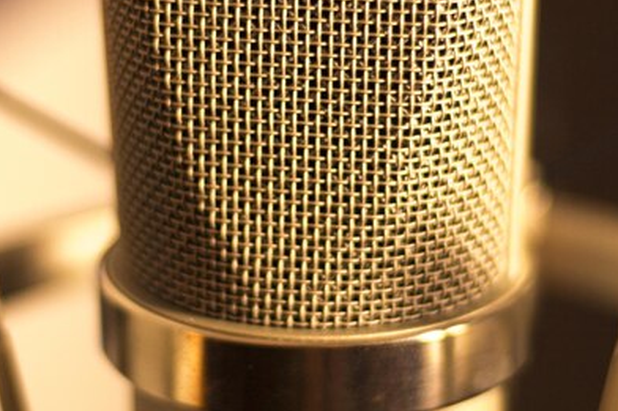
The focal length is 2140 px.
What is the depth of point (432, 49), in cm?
25.0
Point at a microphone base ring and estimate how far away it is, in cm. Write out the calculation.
Location: (311, 358)
Edges: (106, 351), (522, 361)
Apparent size = sqrt((522 - 106)^2 + (361 - 351)^2) = 416 px
Real size ≈ 5.0 cm
Depth = focal length * real size / apparent size = 2140 * 5.0 / 416 = 25.7 cm
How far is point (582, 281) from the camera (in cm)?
33.1
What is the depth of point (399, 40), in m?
0.249
